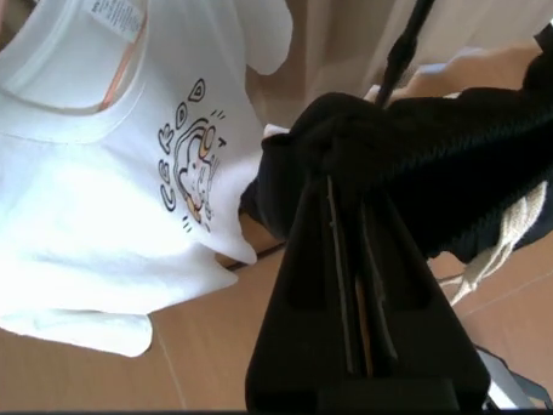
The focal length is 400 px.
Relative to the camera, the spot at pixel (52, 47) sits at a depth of 29.7cm.
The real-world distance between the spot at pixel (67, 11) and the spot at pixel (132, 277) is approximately 27.6cm.
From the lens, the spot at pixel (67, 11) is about 29.8cm away.
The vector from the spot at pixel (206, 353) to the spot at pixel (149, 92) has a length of 95.0cm.
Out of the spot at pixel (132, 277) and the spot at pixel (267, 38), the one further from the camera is the spot at pixel (267, 38).
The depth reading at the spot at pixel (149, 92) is 40.6cm.
